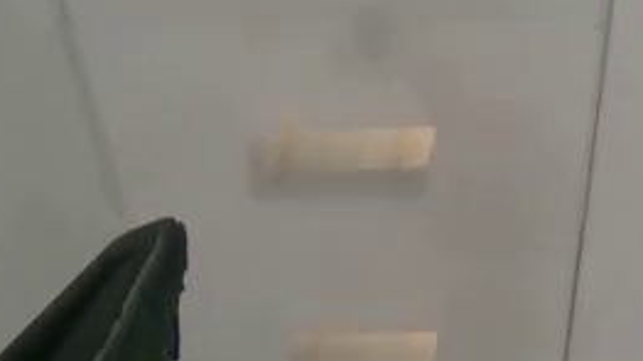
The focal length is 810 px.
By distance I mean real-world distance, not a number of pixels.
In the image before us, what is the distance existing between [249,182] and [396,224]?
0.431 ft

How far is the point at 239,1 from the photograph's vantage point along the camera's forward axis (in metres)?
0.615

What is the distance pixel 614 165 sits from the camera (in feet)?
2.138

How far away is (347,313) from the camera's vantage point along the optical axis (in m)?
0.774

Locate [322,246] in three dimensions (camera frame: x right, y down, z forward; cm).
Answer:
(0.2, 6.1, 73.1)

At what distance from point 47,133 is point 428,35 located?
32.2 centimetres

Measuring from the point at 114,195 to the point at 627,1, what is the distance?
0.450 m

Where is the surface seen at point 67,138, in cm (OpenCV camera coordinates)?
(-20.5, -3.2, 70.0)

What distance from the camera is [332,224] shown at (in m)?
0.716

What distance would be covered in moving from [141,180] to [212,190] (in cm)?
6.0

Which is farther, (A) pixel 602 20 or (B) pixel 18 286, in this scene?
(B) pixel 18 286

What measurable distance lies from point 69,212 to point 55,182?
31 mm

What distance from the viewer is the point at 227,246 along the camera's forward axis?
2.439 ft

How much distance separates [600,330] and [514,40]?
318 millimetres

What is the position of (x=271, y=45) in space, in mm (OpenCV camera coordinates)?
(-36, -100, 631)

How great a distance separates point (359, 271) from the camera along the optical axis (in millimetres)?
743

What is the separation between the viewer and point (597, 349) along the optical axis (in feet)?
2.514

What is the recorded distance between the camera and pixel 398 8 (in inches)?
23.71

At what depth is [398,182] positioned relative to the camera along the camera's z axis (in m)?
0.686
